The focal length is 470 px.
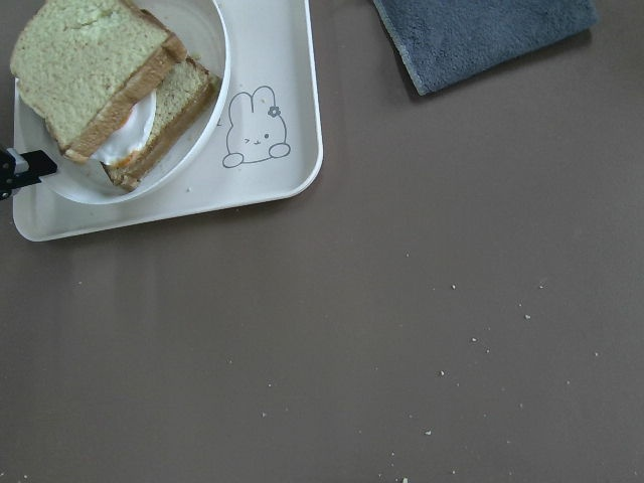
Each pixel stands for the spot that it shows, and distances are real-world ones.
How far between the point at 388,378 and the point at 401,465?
5.7 centimetres

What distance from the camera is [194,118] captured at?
385mm

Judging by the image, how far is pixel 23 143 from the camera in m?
0.41

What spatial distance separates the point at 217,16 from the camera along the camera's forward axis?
1.255ft

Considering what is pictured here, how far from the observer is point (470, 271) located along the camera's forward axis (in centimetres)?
31.7

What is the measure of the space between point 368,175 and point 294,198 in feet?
0.20

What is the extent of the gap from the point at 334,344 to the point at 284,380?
48 mm

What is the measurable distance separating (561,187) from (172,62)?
0.29 m

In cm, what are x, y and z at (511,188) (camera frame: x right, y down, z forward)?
(12.8, -3.5, 31.5)

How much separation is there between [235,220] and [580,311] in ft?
0.84

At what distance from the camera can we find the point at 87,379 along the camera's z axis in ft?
1.33

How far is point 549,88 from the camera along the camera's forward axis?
1.035 feet

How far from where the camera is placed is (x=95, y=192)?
0.39 metres

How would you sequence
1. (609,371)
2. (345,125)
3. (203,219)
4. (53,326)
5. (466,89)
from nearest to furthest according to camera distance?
(609,371) → (466,89) → (345,125) → (203,219) → (53,326)

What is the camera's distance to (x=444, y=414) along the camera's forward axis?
31.1 centimetres

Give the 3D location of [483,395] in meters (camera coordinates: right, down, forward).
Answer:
(0.105, 0.102, 0.305)

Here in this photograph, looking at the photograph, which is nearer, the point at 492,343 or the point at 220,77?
the point at 492,343

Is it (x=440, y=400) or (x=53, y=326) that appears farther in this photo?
(x=53, y=326)

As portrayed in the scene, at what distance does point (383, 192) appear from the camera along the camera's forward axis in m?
0.34

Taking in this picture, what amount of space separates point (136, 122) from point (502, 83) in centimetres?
27.6

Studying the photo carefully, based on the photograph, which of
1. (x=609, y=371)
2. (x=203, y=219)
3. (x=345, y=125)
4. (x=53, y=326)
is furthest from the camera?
(x=53, y=326)

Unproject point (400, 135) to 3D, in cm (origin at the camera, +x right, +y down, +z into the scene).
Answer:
(5.7, -7.7, 34.4)

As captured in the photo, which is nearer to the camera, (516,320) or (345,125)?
(516,320)
